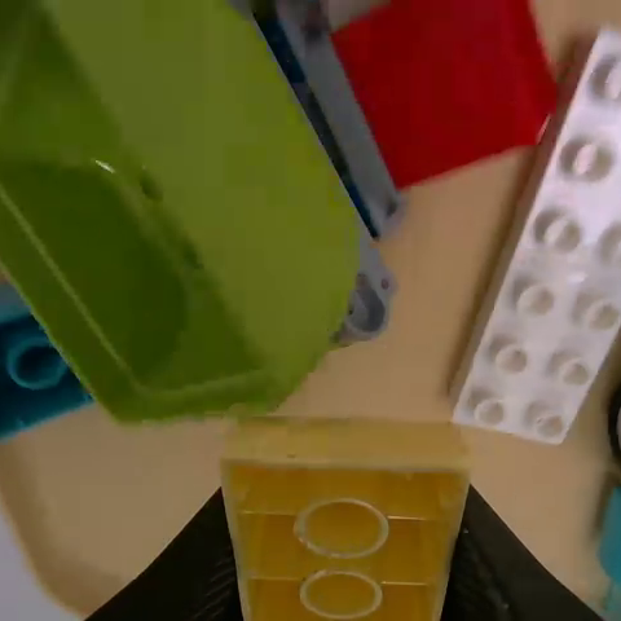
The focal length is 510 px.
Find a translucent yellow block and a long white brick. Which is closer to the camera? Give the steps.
Translucent yellow block: pixel (348, 524), depth ≈ 6.8 cm
Long white brick: pixel (581, 233), depth ≈ 11.1 cm
Comparison: 6.8 < 11.1
Closer: translucent yellow block
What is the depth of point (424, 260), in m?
0.13
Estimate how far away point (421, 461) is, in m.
0.06
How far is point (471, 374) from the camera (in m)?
0.13
